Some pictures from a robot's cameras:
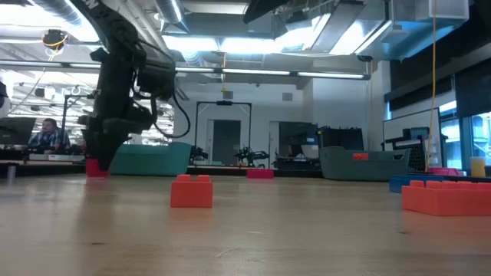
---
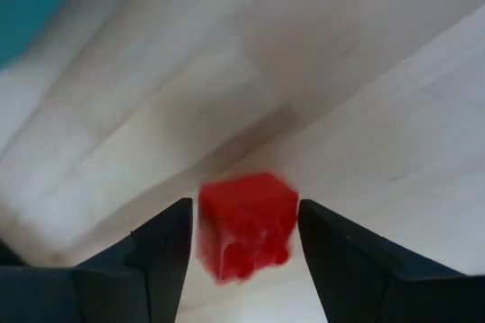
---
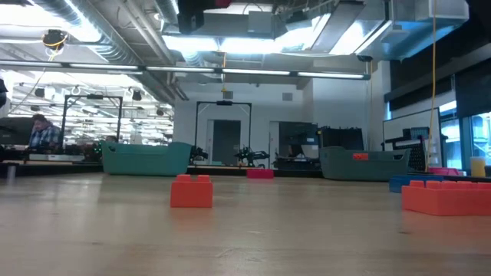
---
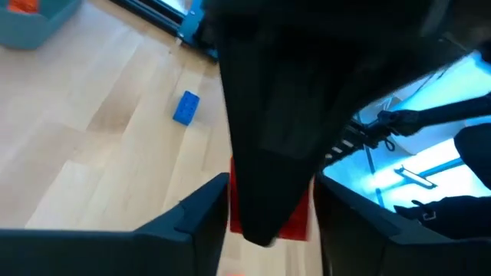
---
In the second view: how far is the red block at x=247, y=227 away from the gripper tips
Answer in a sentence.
The red block at x=247, y=227 sits 0.4 in from the gripper's fingertips.

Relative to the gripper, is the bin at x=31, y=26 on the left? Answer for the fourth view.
yes

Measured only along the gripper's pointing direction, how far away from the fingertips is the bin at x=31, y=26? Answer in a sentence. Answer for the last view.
Only counting the approach direction, the bin at x=31, y=26 is forward of the fingertip plane by 10.9 in.

